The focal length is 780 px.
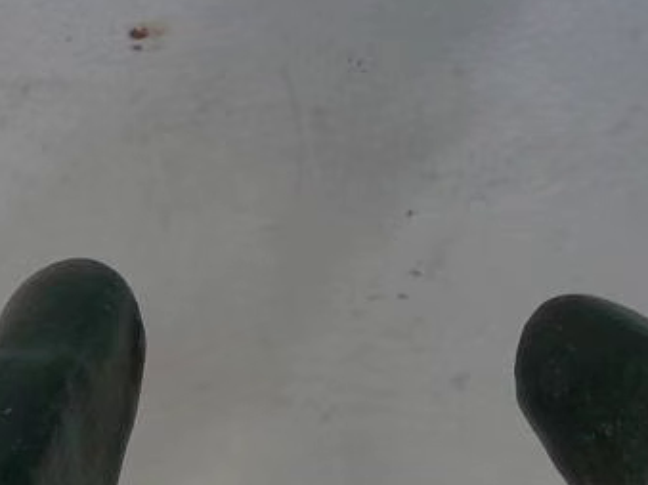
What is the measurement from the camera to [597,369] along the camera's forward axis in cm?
8.9

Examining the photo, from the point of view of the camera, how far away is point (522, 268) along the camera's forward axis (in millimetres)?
427

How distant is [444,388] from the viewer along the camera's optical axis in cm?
49.2

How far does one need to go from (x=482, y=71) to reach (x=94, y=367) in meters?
0.312

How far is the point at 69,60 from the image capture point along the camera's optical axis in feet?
1.254

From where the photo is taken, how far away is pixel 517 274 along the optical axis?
430mm

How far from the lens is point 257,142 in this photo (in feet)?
1.304

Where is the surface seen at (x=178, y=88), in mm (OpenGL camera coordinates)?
(-71, 75, -384)

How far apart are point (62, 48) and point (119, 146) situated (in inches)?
2.22

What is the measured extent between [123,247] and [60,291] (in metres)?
0.368

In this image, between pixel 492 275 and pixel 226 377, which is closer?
pixel 492 275

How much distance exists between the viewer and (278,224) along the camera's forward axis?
429 mm

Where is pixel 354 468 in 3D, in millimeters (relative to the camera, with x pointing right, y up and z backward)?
(22, -163, -553)

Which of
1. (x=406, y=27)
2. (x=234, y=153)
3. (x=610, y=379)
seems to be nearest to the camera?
(x=610, y=379)

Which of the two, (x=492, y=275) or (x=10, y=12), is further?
(x=492, y=275)

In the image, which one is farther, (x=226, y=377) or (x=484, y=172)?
(x=226, y=377)

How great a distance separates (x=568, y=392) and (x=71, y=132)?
360mm

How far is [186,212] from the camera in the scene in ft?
1.409

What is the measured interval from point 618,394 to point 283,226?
1.147 ft

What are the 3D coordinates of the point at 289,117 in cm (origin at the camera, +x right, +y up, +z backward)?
(-1.7, 6.1, -38.7)

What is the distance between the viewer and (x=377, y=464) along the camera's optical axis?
0.546 metres

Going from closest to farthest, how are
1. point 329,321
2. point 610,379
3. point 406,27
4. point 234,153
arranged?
point 610,379, point 406,27, point 234,153, point 329,321
